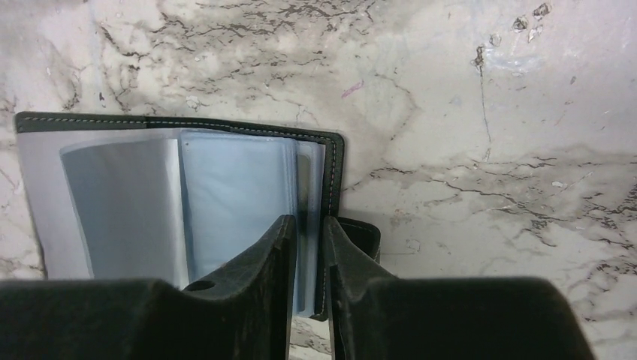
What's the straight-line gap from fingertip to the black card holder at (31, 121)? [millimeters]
~191 millimeters
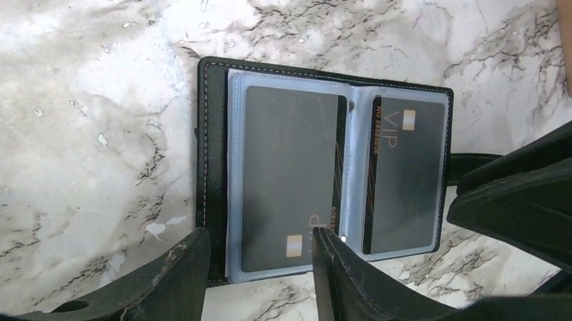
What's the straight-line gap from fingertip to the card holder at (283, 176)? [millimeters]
~38 millimeters
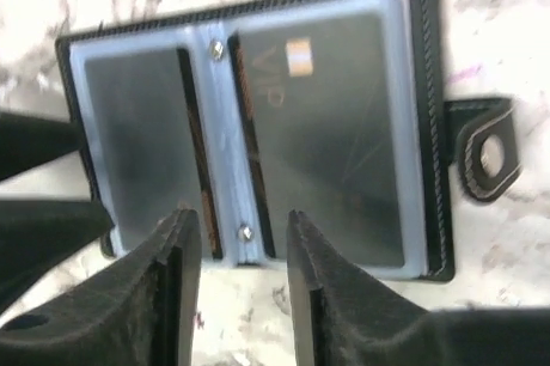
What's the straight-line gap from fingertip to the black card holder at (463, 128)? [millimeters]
~75 millimeters
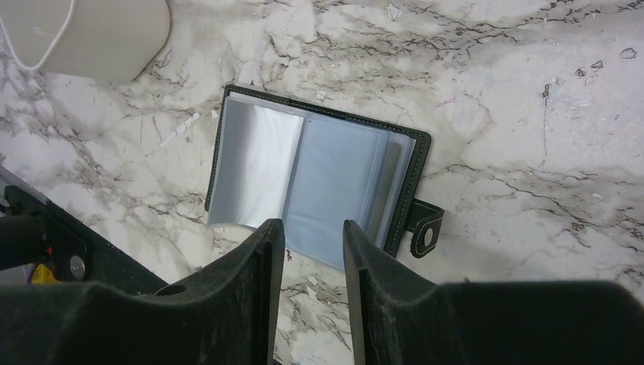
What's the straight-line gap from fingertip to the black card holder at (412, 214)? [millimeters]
~83 millimeters
